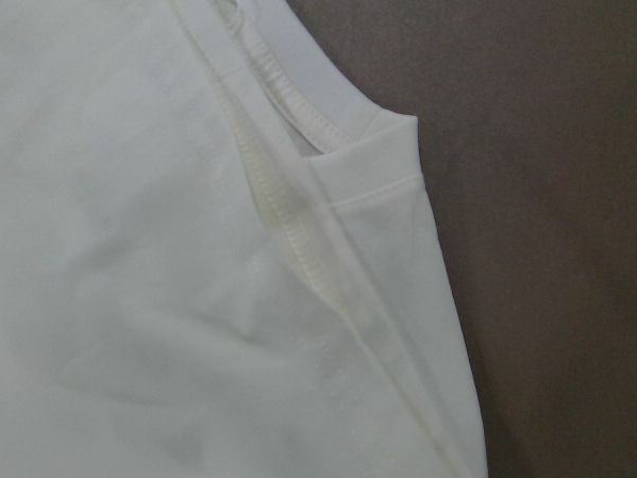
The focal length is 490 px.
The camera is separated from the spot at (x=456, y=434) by 0.167m.
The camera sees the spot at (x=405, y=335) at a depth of 0.175m.
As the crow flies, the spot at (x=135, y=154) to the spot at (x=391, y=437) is 0.149m.
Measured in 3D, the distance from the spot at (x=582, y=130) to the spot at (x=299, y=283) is 0.119m.
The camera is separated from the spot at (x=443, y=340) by 0.172m.
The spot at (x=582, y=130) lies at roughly 0.181m from the camera.
